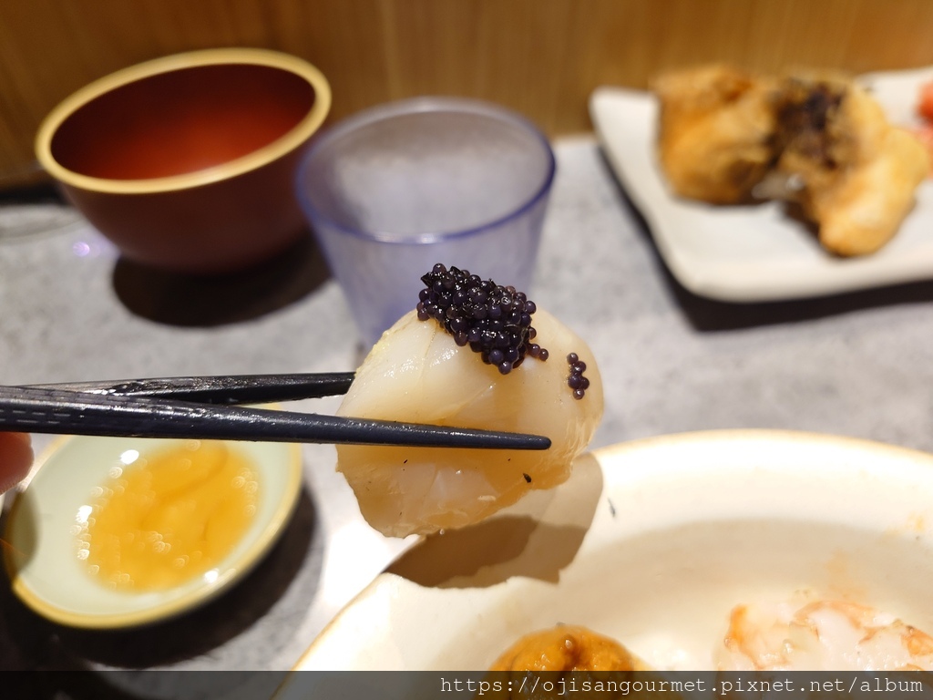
- How far off is the spot at (251, 465) from whoever took this picture? A rough figure will do. Reply in plain English.
- Seen from the camera, the spot at (251, 465) lies at a depth of 10 inches.
- How far off is the scallop with caviar seen at (469, 396) from whoever took this picture? A rough figure will do. Reply in plain English.
- Seen from the camera, the scallop with caviar seen at (469, 396) lies at a depth of 7 inches.
- How far off is the spot at (838, 542) from whoever took this picture? A rough figure will do. Reply in plain English.
- Seen from the camera, the spot at (838, 542) lies at a depth of 8 inches.
- How far off is the spot at (273, 459) from whoever took this picture? A rough figure will do. Reply in plain English.
- Seen from the camera, the spot at (273, 459) lies at a depth of 10 inches.
- How far off is the spot at (457, 291) from whoever took this picture? A rough figure will do. Reply in plain English.
- Seen from the camera, the spot at (457, 291) lies at a depth of 7 inches.
- Give the 3D distance separating the spot at (273, 459) and the scallop with caviar seen at (469, 396). A rough figure will do. Reply in plain English.
- In the real scene, the spot at (273, 459) and the scallop with caviar seen at (469, 396) are separated by 4 inches, point to point.
- how far is it the spot at (838, 542) to the spot at (457, 291)
A rough figure will do. Reply in plain English.
- The distance of the spot at (838, 542) from the spot at (457, 291) is about 4 inches.
